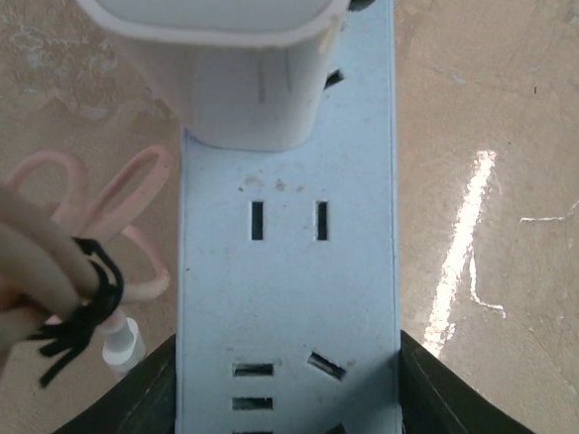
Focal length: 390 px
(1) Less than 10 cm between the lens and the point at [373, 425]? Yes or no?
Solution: Yes.
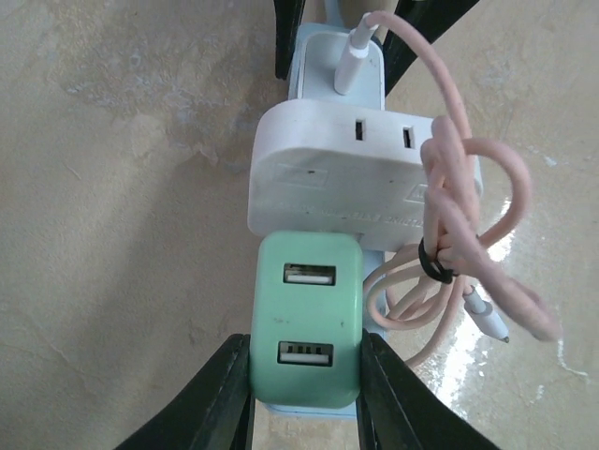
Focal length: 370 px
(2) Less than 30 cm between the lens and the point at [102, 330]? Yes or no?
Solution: Yes.
